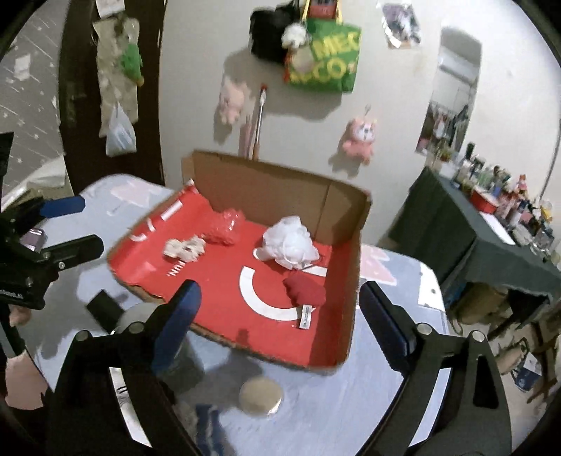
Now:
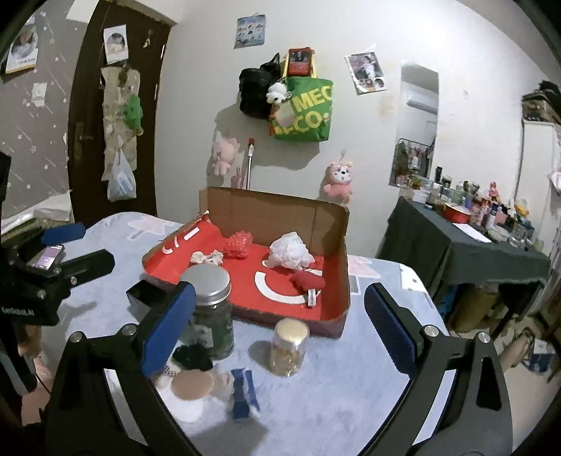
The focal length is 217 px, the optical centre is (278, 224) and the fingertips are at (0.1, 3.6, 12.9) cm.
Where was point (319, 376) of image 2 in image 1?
[296, 423]
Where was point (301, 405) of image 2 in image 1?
[268, 451]
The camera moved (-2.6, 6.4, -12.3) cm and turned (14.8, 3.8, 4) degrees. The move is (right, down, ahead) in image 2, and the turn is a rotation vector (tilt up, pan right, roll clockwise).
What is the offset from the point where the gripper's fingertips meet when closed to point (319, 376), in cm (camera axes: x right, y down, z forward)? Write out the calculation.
Match in image 1: (296, 423)
Lens distortion: too large to triangulate
Estimated depth ≈ 23.2 cm
Right of the camera ≈ 5.5 cm
Down from the camera ≈ 20.3 cm
From the fingertips = (right, down, depth) - fingertips = (5.5, 20.3, 23.2) - (0.1, 3.6, 12.9) = (5.4, 16.7, 10.3) cm
If I closed now, would that point be between the fingertips? no
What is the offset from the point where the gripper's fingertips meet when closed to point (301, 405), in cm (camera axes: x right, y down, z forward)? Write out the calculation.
Match in image 1: (268, 451)
Lens distortion: too large to triangulate
Estimated depth ≈ 19.1 cm
Right of the camera ≈ 2.7 cm
Down from the camera ≈ 21.8 cm
From the fingertips = (right, down, depth) - fingertips = (2.7, 21.8, 19.1) - (0.1, 3.6, 12.9) = (2.6, 18.2, 6.2) cm
If I closed now, would that point be between the fingertips? no
